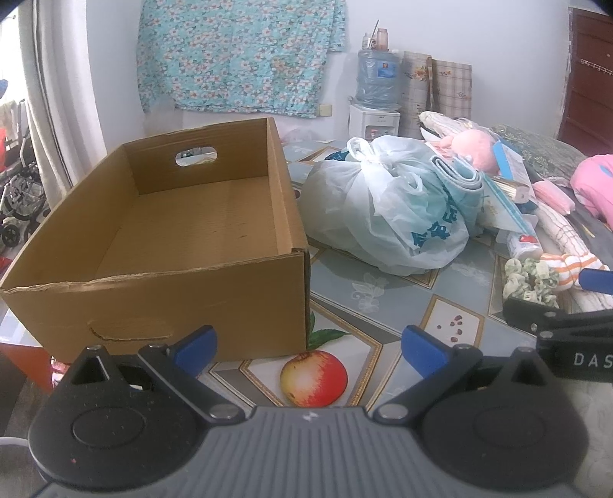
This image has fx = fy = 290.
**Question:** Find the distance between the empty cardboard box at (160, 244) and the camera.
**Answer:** About 13.6 inches

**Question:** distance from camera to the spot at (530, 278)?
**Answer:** About 10.0 inches

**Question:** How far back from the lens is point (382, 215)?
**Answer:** About 10.9 inches

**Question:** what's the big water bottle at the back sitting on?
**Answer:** it's sitting on a white stand or dispenser.

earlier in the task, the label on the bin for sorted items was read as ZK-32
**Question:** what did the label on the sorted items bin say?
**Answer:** it said ZK-32

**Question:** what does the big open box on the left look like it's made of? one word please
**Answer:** cardboard

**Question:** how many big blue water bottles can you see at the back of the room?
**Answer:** there is one big blue water bottle.

